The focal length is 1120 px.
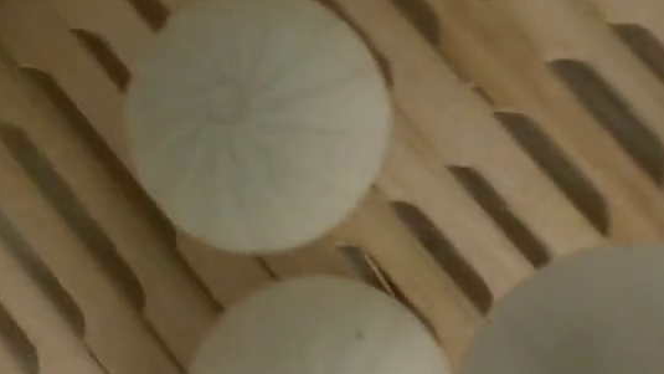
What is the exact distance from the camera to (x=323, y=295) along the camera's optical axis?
21.1 centimetres

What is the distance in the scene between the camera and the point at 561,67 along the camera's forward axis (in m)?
0.241

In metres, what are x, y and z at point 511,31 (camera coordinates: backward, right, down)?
(-0.239, 0.036, -0.032)

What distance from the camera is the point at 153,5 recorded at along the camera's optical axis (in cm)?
24.1

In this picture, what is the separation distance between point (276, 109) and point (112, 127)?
0.156 ft

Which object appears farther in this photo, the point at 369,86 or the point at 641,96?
the point at 641,96

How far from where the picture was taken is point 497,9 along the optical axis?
240 mm

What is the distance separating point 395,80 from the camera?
23.8 centimetres

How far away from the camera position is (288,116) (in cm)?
20.8

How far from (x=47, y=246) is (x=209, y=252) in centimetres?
3.6

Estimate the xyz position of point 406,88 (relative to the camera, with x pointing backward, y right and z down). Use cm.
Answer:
(-23.7, 1.5, -2.0)

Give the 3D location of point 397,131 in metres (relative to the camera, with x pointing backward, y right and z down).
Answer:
(-0.236, 0.013, -0.011)

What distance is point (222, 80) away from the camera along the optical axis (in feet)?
0.688

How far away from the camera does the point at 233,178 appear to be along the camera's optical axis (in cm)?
21.1

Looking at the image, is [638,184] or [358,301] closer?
[358,301]

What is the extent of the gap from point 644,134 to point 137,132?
10.1 cm

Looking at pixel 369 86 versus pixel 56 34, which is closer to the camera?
pixel 369 86

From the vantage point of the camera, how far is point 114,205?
240mm

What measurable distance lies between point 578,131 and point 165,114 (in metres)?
0.084
